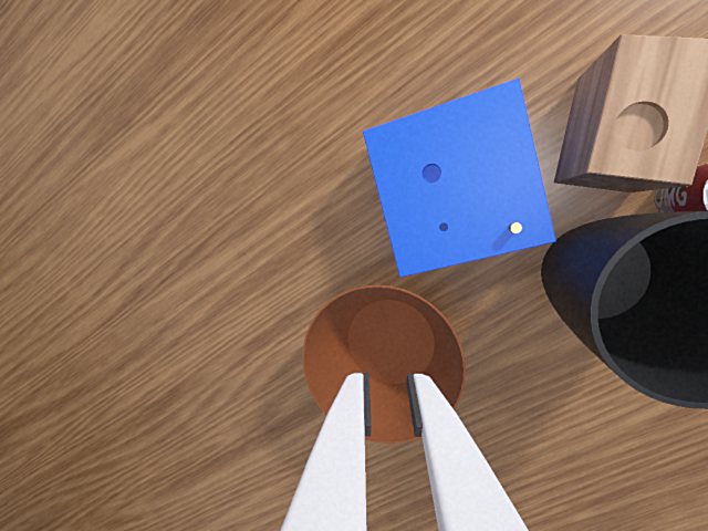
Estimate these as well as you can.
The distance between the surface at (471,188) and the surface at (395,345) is 12.7 cm.
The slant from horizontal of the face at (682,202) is 89 degrees.
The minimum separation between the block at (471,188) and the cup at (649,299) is 0.5 cm.
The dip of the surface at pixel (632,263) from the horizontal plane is 0 degrees.
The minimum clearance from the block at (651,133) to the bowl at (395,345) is 10.4 cm.
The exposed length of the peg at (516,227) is 0.9 cm.
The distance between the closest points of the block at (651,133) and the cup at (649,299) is 1.6 cm.
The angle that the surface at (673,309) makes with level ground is 85 degrees.
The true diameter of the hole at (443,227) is 0.5 cm.
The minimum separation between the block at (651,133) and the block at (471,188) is 1.7 cm.
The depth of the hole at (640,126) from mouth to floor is 0.4 cm.
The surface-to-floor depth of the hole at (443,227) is 0.9 cm.
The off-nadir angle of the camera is 15 degrees.
